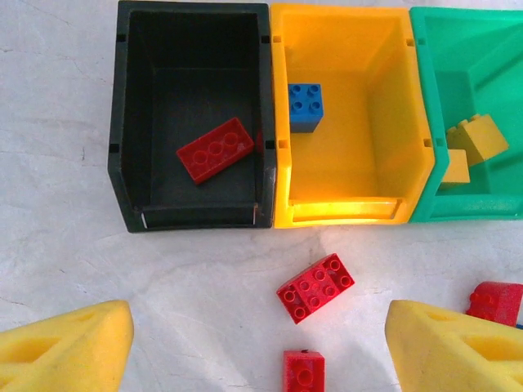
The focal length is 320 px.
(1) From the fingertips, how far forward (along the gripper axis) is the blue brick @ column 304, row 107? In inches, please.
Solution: 8.8
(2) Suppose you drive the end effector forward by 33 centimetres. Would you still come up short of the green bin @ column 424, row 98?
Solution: no
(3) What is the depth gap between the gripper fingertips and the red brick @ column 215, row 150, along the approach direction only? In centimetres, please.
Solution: 21.6
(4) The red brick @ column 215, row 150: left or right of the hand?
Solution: left
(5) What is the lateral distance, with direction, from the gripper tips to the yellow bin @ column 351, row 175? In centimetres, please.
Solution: right: 9.4
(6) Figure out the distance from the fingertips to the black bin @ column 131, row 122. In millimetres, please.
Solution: 207
